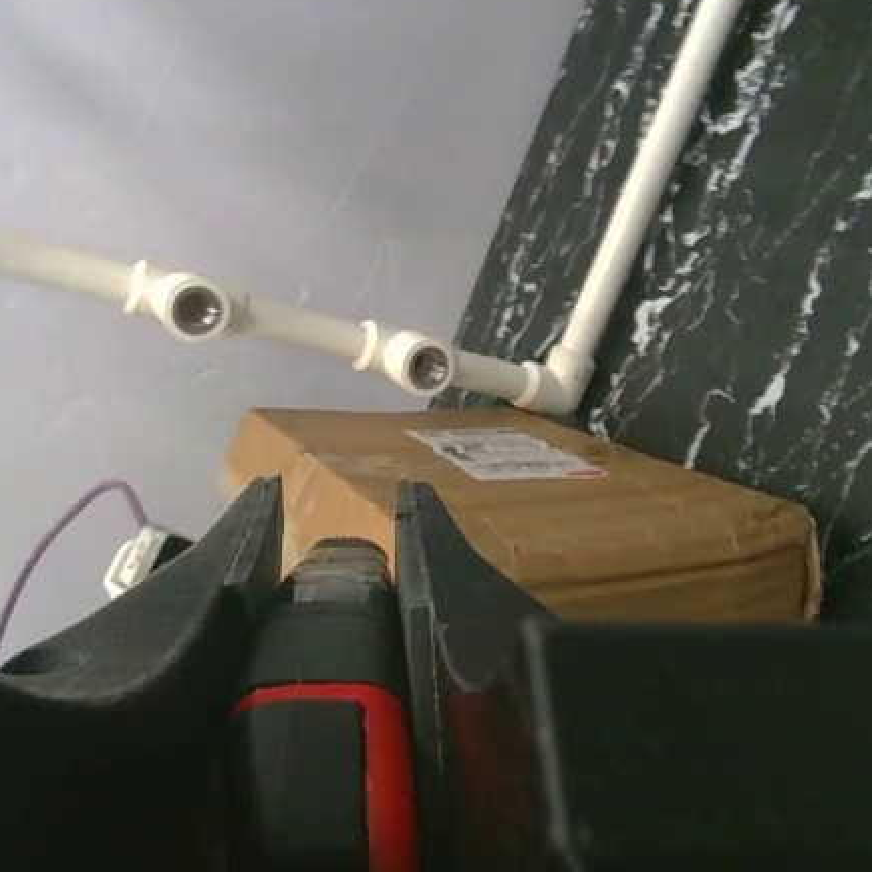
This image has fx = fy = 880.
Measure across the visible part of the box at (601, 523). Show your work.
Actual size ≈ 34.9 cm
Opposite edges: (227, 459), (817, 561)
Size in pixels = √((817 - 227)² + (561 - 459)²) = 599 px
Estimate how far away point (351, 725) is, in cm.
8.1
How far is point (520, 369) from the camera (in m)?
0.615
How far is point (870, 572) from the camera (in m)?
0.408
